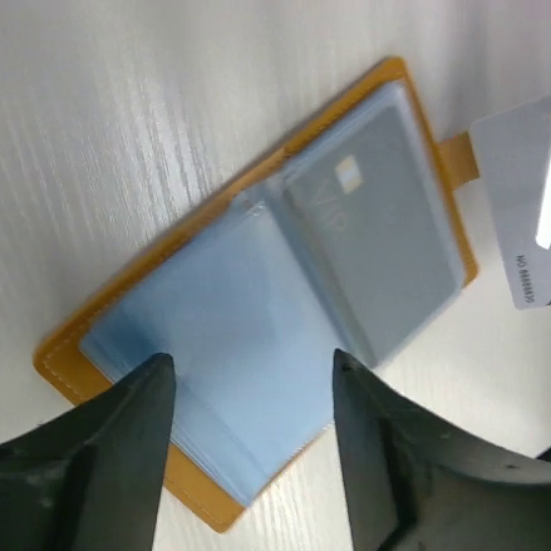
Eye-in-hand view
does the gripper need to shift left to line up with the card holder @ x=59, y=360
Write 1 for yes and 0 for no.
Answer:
1
